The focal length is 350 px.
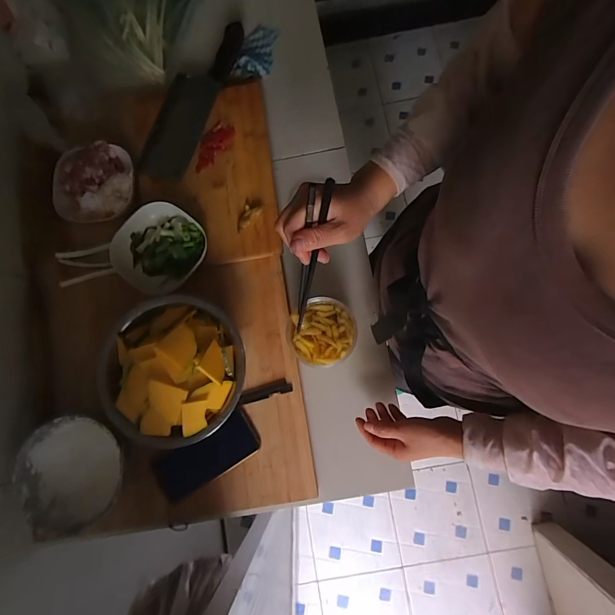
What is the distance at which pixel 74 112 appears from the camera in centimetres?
67.9

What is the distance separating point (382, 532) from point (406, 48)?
6.661ft

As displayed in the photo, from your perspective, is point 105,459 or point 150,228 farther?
point 150,228

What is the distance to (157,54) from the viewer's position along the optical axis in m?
0.692

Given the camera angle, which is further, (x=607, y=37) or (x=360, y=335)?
(x=360, y=335)

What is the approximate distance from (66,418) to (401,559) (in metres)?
1.199

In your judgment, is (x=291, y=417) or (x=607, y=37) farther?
(x=291, y=417)

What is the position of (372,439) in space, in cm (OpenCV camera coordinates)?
(9.1, 18.4, 48.5)

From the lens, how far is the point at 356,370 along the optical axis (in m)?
0.571

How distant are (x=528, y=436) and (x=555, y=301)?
236mm

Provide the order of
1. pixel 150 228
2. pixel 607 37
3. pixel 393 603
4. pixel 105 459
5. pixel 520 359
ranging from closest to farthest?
pixel 607 37 < pixel 520 359 < pixel 105 459 < pixel 150 228 < pixel 393 603

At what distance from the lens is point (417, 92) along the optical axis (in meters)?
1.577

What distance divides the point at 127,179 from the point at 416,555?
142.1 centimetres

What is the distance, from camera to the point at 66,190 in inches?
25.03

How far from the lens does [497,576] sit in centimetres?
118.6

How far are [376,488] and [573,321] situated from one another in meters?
0.434

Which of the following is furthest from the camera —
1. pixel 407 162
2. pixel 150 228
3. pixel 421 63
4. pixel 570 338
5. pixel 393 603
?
pixel 421 63

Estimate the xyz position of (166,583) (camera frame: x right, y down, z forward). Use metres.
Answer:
(-0.215, 0.420, 0.543)

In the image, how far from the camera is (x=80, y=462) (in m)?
0.554

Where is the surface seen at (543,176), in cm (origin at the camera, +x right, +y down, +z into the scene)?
(14.4, -8.0, 20.7)

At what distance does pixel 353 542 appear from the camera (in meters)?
1.241

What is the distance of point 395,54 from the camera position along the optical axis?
1592 mm

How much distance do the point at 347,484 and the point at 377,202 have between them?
42.1cm
